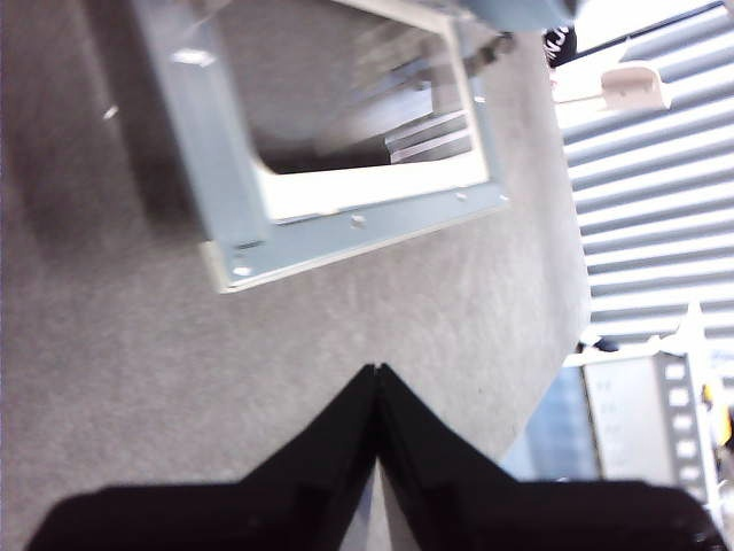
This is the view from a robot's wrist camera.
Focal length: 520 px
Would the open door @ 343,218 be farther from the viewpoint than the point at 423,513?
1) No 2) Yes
2

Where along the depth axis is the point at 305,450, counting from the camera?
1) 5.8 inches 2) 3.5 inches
2

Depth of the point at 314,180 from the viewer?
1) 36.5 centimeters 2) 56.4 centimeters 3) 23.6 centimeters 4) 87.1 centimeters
3

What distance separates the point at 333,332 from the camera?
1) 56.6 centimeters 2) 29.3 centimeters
2

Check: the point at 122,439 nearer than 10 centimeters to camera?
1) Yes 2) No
2

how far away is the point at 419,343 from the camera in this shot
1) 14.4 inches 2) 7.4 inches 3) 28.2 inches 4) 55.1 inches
1

